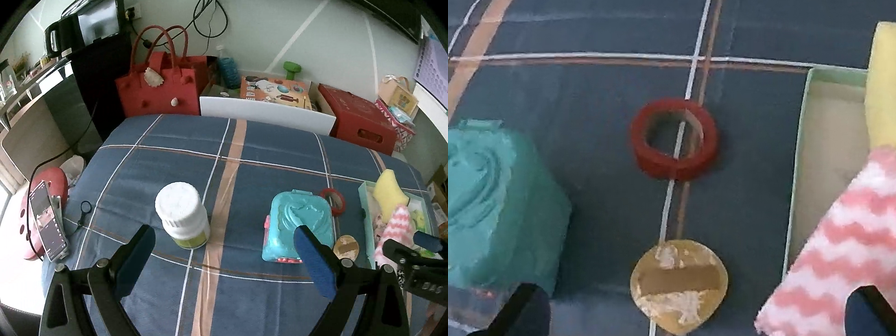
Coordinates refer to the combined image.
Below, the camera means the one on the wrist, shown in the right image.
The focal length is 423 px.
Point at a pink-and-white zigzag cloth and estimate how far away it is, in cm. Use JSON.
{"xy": [884, 251], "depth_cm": 15.9}
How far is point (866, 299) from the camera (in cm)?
9.8
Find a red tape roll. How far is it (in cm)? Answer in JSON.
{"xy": [675, 138], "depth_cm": 28.1}
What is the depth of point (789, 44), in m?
0.311
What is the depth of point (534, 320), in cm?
9.9
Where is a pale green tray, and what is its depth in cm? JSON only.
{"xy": [824, 77], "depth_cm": 26.4}
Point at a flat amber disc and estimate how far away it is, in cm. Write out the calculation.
Position in the image: (678, 279)
Edges: (646, 251), (712, 316)
Span in the image = √((712 − 646)² + (316 − 251)²) = 93 px
Actual span ≈ 5.1 cm
Depth = focal length × actual span ÷ span in the image = 423 × 5.1 ÷ 93 = 23.2 cm
